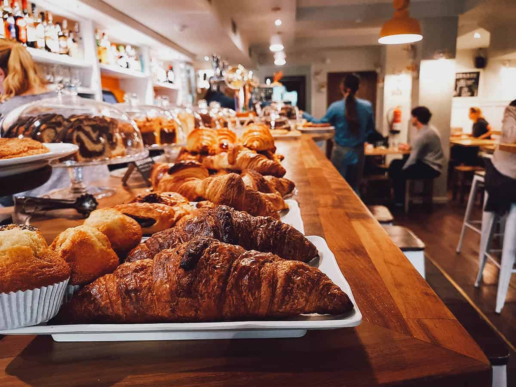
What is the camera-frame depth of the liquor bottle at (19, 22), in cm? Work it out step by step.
Opposite edges: (20, 0), (20, 42)
Actual size parallel to the image plane ≈ 34.9 cm
Size in pixels = 42 - 0 = 42 px
Focal length ≈ 370 px
Depth = focal length * actual size / size in pixels = 370 * 34.9 / 42 = 307.5 cm
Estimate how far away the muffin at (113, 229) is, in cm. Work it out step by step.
Opposite edges: (94, 210), (135, 246)
Actual size parallel to the image plane ≈ 11.0 cm
Size in pixels = sqrt((135 - 94)^2 + (246 - 210)^2) = 55 px
Depth = focal length * actual size / size in pixels = 370 * 11.0 / 55 = 74.0 cm
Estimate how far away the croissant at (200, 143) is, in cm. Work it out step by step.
Opposite edges: (186, 141), (218, 141)
Actual size parallel to the image plane ≈ 15.7 cm
Size in pixels = 218 - 186 = 32 px
Depth = focal length * actual size / size in pixels = 370 * 15.7 / 32 = 181.5 cm
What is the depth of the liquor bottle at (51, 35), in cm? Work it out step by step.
Opposite edges: (50, 13), (53, 52)
Actual size parallel to the image plane ≈ 37.0 cm
Size in pixels = sqrt((53 - 50)^2 + (52 - 13)^2) = 39 px
Depth = focal length * actual size / size in pixels = 370 * 37.0 / 39 = 351.0 cm
